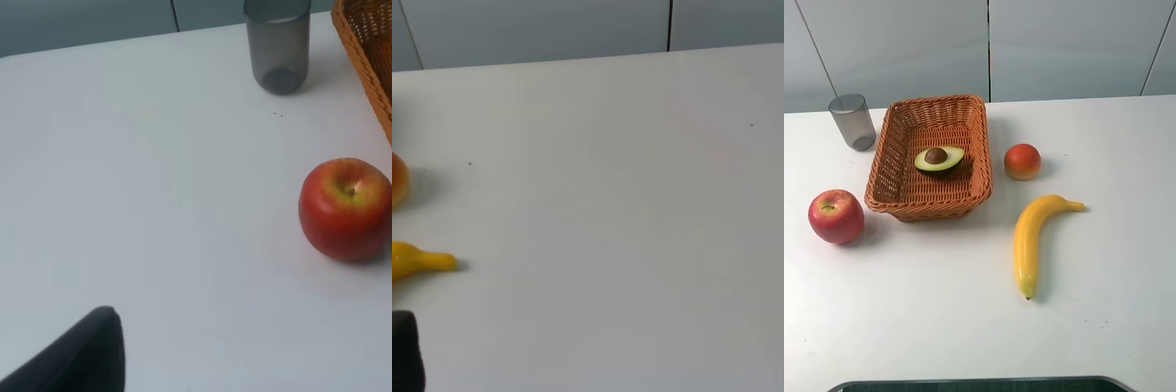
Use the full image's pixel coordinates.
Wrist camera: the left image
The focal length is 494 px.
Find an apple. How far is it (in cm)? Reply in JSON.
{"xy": [347, 209], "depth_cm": 39.0}
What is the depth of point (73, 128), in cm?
55.9
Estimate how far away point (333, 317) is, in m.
0.403
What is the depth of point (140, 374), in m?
0.383
